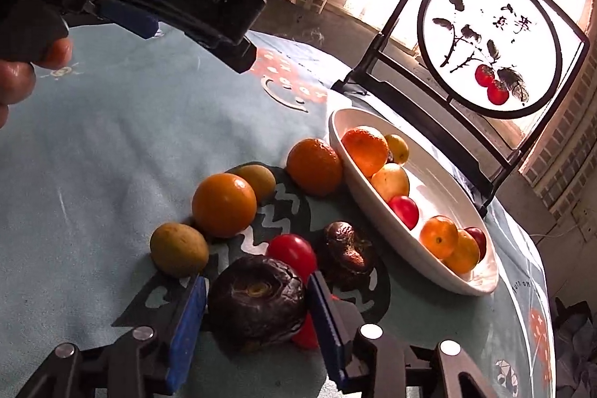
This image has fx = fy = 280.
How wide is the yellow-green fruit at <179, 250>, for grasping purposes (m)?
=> 0.030m
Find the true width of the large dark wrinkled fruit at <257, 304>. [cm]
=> 4.1cm
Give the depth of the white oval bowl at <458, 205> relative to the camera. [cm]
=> 30.5cm
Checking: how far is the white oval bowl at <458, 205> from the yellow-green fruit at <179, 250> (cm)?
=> 36.2cm
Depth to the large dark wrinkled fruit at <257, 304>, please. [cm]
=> 10.5cm
